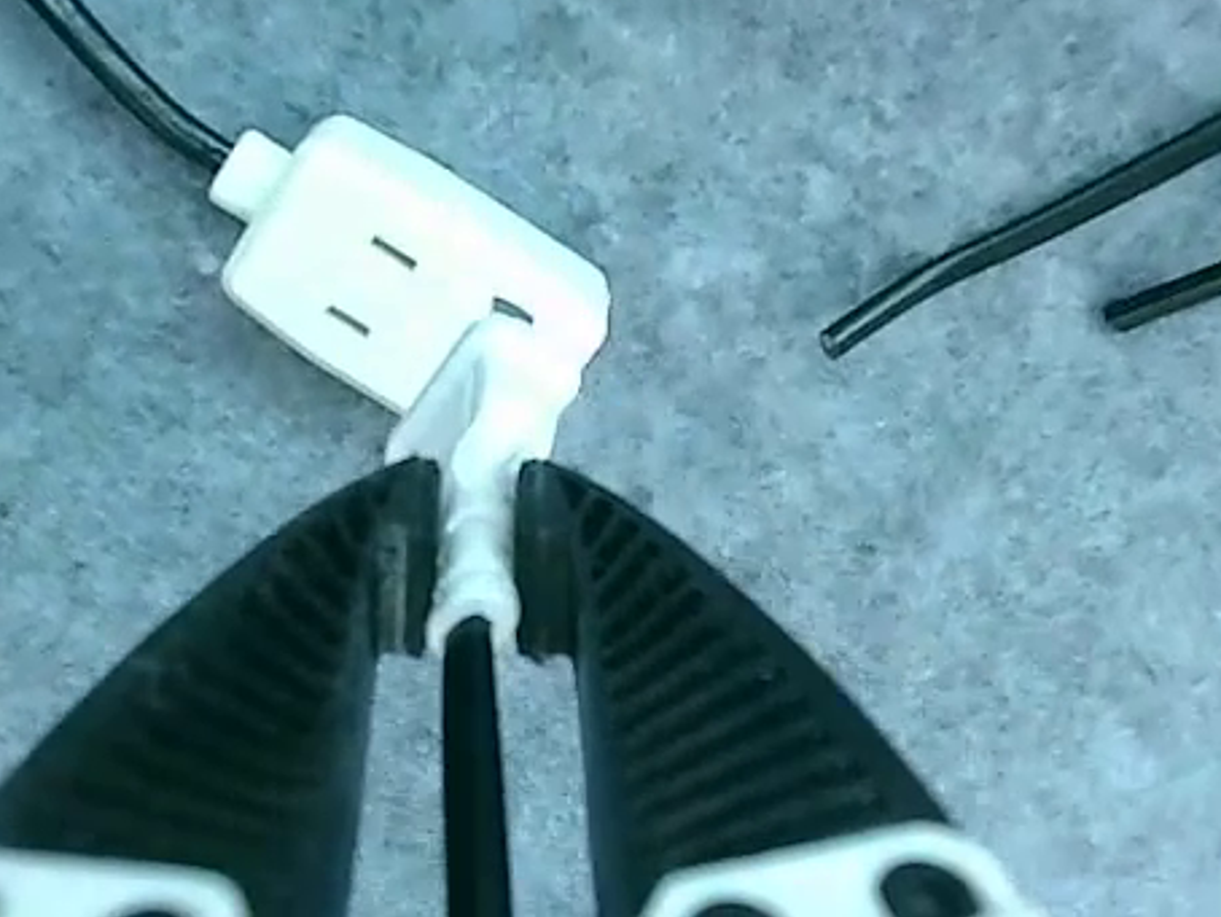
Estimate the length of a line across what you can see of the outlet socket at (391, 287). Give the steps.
Actual size ≈ 3.3 cm
Edges: (334, 377), (461, 181)
Size in the image = √((461 − 334)² + (377 − 181)²) = 234 px
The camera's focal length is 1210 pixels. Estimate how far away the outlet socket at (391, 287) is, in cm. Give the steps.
Distance = focal length × actual size / size in the image = 1210 × 3.3 / 234 = 17.1 cm
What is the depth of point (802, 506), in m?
0.20
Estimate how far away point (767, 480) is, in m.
0.20
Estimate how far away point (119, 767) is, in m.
0.08
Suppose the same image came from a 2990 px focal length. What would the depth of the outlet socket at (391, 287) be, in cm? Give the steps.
Distance = focal length × actual size / size in the image = 2990 × 3.3 / 234 = 42.2 cm
